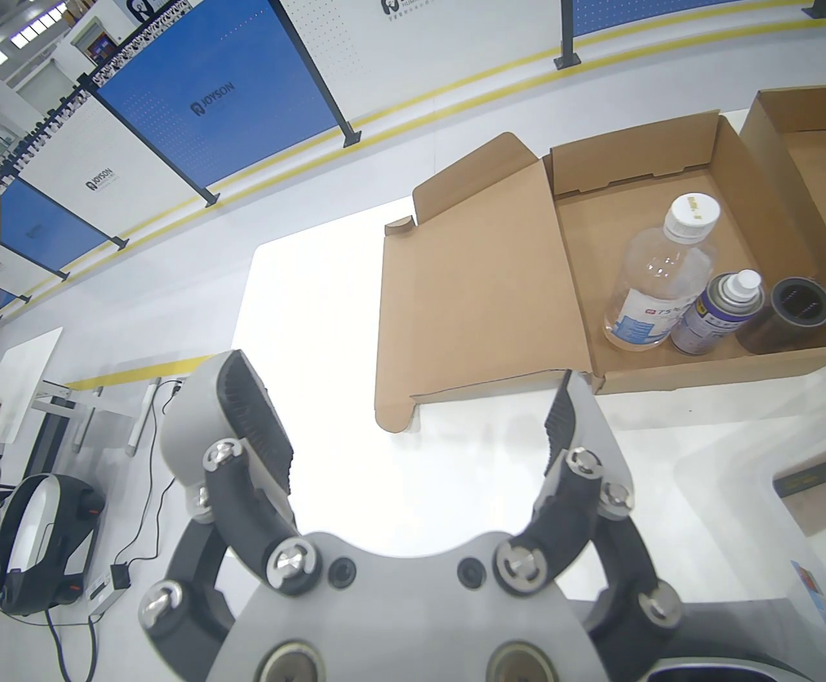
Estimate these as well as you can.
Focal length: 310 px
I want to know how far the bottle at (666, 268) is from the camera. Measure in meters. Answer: I'd estimate 0.227 meters.
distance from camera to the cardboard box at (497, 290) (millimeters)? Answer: Looks like 382 millimeters.
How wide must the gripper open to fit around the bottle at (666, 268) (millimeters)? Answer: About 62 millimeters, judging by the image.
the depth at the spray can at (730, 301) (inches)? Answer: That's 9.3 inches.
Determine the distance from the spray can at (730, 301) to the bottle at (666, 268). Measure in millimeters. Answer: That's roughly 72 millimeters.
